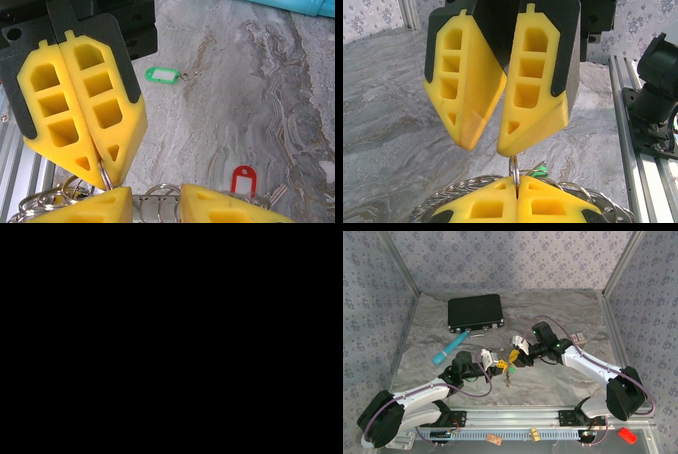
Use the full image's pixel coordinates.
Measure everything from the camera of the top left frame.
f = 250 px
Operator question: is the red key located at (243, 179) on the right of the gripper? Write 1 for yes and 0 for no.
1
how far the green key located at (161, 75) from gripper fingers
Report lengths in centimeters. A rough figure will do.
25 cm
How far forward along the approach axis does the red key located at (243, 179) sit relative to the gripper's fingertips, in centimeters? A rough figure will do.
12 cm
